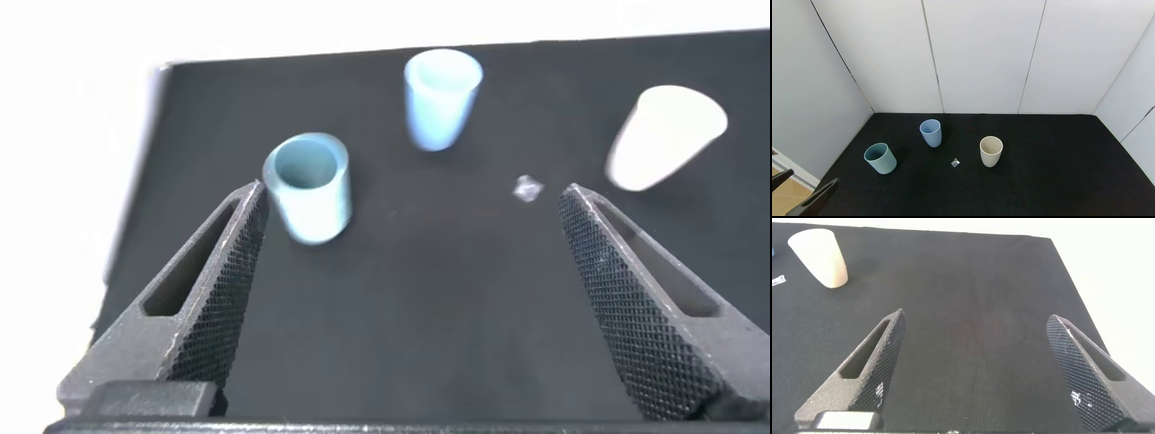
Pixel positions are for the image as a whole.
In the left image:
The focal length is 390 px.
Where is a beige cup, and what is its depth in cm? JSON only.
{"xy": [665, 136], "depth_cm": 39.3}
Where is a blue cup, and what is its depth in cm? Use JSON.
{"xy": [440, 98], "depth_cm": 41.2}
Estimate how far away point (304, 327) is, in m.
0.376
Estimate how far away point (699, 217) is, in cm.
43.9
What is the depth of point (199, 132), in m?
0.530
